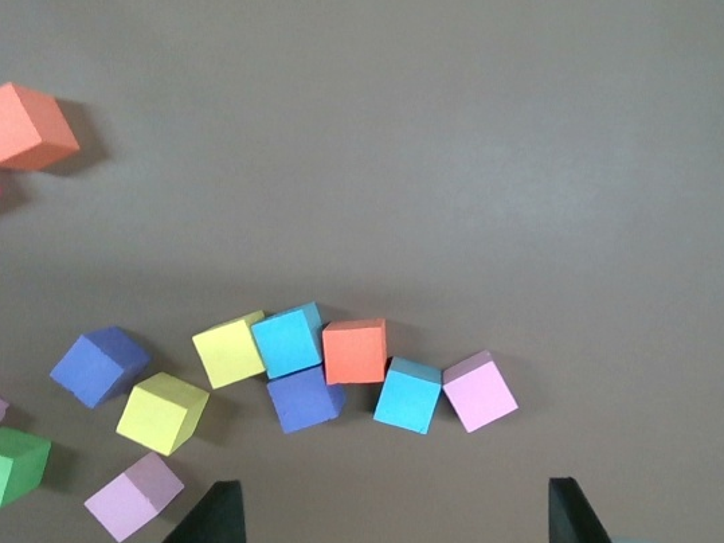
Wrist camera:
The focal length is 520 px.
Input: Which side of the yellow cube at column 164, row 409, left or right, should a spoon go if it must sit between the yellow cube at column 164, row 409 and the pale pink block at column 474, row 386 in the picture?
[A] left
[B] right
Output: [B]
Input: To slide the orange-red block at column 35, row 137 horizontally in the image until it touches the pale pink block at column 474, row 386, which way does the orange-red block at column 35, row 137 move, right or left?
[A] left
[B] right
Output: [B]
Input: Splitting the image with a vertical line between the yellow cube at column 164, row 409 and the orange-red block at column 35, row 137, is the orange-red block at column 35, row 137 in the left or right part?
[A] right
[B] left
Output: [B]
Input: If pixels are streamed from the bottom row upward, does the orange-red block at column 35, row 137 arrive before the yellow cube at column 164, row 409?
[A] yes
[B] no
Output: [B]
